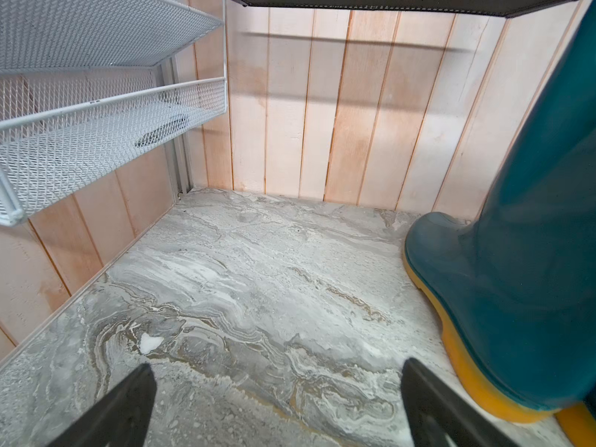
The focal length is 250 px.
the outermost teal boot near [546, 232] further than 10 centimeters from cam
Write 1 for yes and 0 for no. 1
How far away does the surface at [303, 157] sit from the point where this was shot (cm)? 45.6 centimeters
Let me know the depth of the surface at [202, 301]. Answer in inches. 9.9 inches
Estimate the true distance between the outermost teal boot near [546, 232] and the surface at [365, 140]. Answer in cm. 29.9 centimeters
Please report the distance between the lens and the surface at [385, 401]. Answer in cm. 19.5 centimeters
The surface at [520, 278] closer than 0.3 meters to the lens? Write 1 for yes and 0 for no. 1
